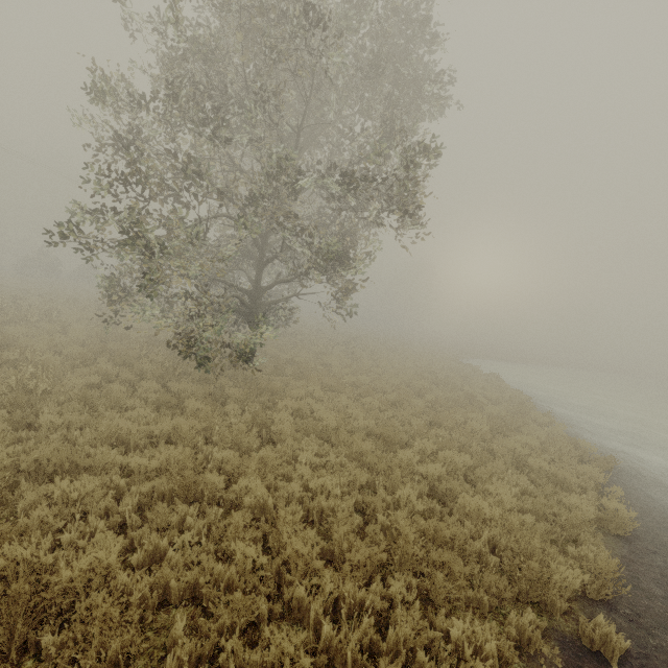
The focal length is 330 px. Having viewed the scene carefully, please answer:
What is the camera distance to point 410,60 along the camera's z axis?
10.7 meters

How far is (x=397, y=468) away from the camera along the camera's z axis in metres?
7.50

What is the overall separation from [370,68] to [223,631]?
13125mm

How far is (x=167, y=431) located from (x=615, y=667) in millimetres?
7977

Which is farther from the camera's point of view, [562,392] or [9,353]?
[562,392]

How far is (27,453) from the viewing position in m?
5.75

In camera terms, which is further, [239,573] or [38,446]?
[38,446]

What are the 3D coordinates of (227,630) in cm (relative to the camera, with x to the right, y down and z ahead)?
(-117, 324, 364)

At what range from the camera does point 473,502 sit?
6.18m

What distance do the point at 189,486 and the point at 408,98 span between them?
14.5 meters

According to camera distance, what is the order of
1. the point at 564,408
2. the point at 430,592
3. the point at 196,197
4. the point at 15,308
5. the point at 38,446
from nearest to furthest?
the point at 430,592 → the point at 38,446 → the point at 196,197 → the point at 15,308 → the point at 564,408

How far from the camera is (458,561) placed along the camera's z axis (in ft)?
15.4

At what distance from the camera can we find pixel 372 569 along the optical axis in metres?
4.59

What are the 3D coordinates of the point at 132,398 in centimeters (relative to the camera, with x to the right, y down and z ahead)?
(-521, 166, 862)

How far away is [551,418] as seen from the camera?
1523cm

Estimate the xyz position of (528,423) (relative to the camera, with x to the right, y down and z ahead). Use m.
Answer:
(8.02, 3.68, 13.77)

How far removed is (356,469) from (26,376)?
26.5 ft

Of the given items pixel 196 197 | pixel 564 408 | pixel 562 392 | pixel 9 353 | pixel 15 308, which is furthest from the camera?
pixel 562 392

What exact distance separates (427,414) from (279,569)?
338 inches

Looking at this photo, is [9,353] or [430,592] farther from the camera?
[9,353]

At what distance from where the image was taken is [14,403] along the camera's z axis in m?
7.52

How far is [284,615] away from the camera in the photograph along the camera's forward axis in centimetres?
404
